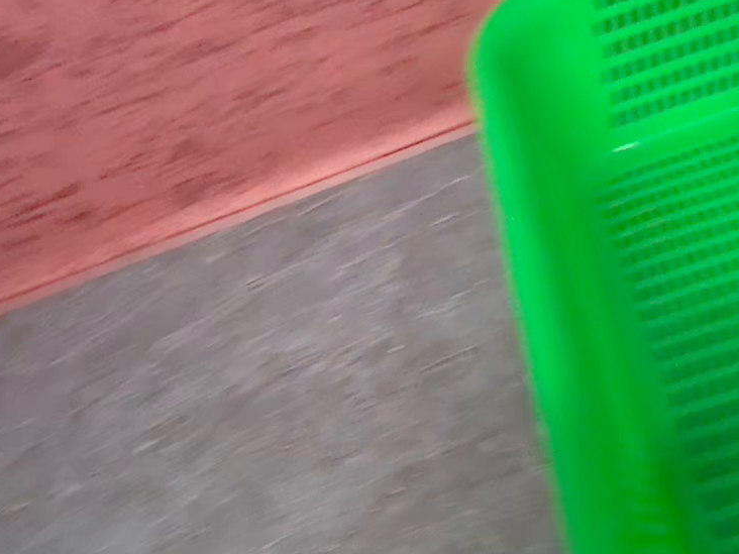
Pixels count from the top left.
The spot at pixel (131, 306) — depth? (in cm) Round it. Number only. 48
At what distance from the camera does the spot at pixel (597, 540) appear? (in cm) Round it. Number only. 17
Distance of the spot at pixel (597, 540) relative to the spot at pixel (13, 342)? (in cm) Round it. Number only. 44
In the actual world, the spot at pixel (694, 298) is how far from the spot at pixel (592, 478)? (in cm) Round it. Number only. 16
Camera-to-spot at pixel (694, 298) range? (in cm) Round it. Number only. 30
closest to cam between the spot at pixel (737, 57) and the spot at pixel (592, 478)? spot at pixel (592, 478)
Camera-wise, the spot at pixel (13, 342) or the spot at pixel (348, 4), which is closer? spot at pixel (348, 4)
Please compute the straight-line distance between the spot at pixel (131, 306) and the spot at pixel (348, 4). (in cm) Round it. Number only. 22
